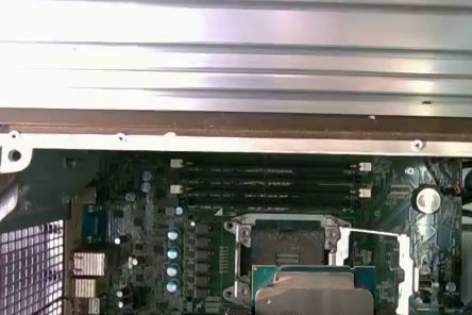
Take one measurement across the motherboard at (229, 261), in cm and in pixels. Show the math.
True size ≈ 30.0 cm
Endpoints: (75, 259), (459, 265)
Apparent size = √((459 - 75)² + (265 - 259)²) = 384 px
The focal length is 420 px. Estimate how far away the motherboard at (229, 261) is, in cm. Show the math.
Distance from the camera = focal length · true size / apparent size = 420 · 30.0 / 384 = 32.8 cm
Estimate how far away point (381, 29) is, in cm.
37.3
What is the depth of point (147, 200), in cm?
34.1
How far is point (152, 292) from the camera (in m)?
0.341
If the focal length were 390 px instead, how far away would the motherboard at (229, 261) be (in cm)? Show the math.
Distance from the camera = focal length · true size / apparent size = 390 · 30.0 / 384 = 30.5 cm
